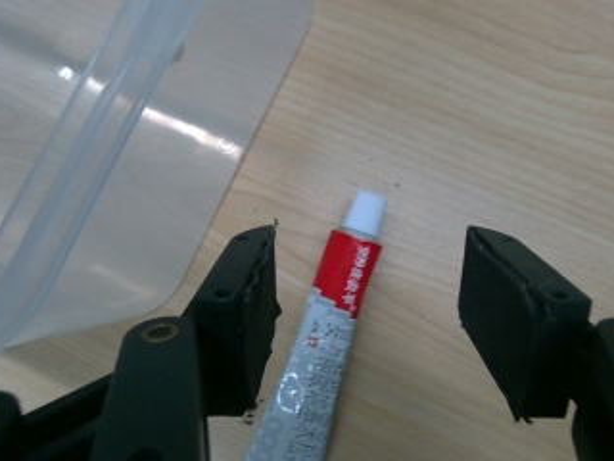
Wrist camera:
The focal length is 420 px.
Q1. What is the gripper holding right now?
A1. Nothing, its jaws are open

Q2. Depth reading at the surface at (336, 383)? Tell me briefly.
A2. Looks like 156 millimetres.

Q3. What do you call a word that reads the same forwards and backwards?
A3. A word that reads the same both ways is called a palindrome.

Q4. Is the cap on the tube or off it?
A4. On the tube

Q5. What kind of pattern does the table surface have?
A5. Light wood grain

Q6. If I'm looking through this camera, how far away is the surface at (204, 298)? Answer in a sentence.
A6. I'd estimate 74 millimetres.

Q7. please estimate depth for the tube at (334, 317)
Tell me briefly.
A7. 157 millimetres.

